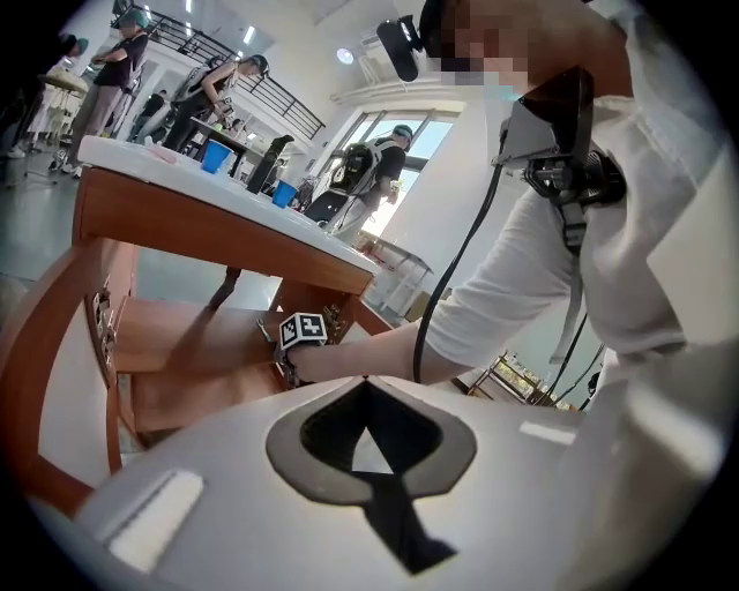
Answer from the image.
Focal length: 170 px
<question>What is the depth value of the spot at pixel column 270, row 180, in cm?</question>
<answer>I'd say 431.0 centimeters.</answer>
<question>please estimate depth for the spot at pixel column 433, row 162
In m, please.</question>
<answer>About 2.501 meters from the camera.</answer>
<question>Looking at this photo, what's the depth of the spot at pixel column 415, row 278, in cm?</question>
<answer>Somewhere near 221.2 centimeters.</answer>
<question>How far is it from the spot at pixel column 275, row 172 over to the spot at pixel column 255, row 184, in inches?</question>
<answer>Approximately 224.9 inches.</answer>
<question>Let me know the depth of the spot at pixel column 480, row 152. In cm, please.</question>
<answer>Somewhere near 207.1 centimeters.</answer>
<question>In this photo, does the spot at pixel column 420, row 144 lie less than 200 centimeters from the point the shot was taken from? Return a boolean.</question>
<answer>false</answer>
